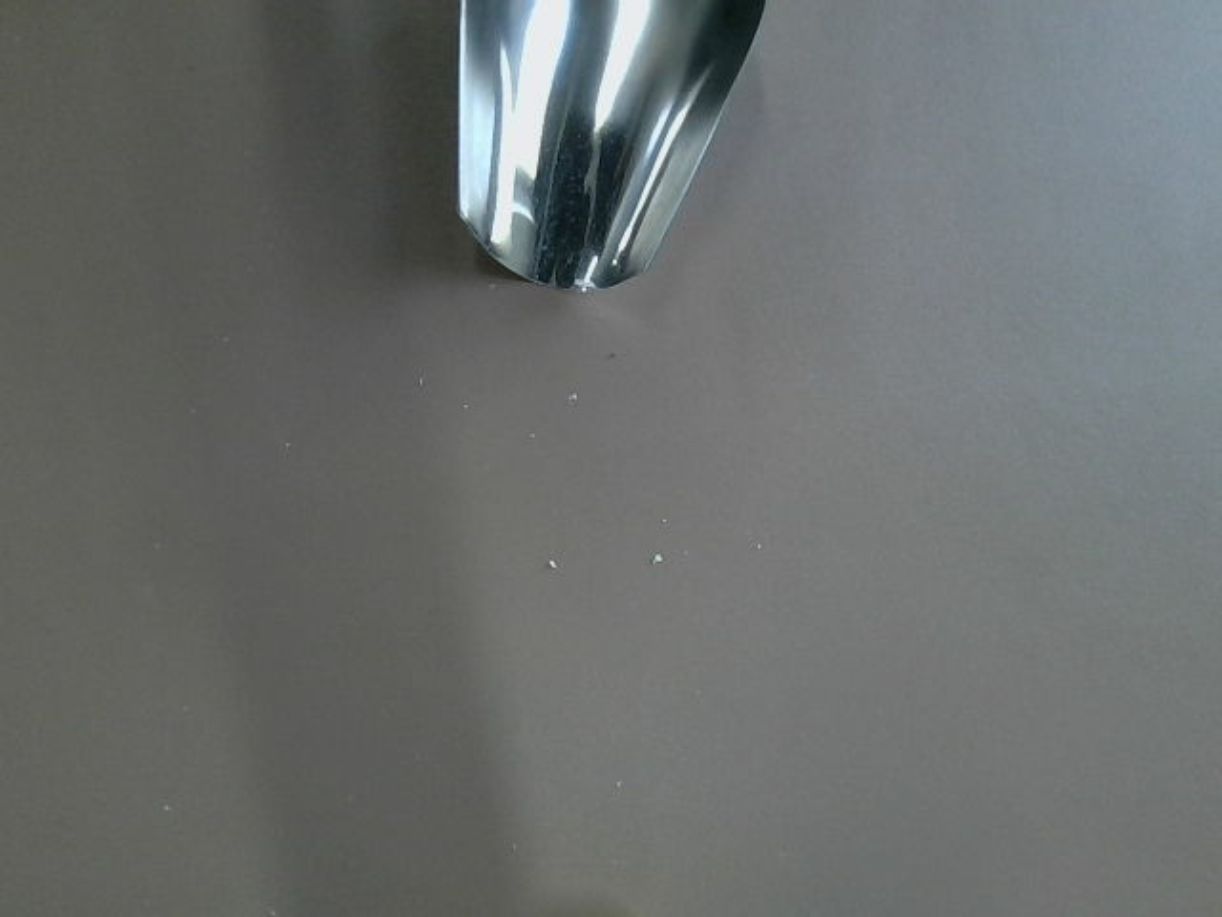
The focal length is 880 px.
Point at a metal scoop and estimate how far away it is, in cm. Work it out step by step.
Pixel: (592, 100)
Endpoints: (461, 145), (705, 145)
Span in pixels = 705 − 461 = 244 px
Physical span ≈ 8.2 cm
Distance = focal length × physical span ÷ span in pixels = 880 × 8.2 ÷ 244 = 29.6 cm
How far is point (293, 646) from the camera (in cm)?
33.1
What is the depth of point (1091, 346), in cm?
33.1
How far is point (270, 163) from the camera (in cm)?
31.9
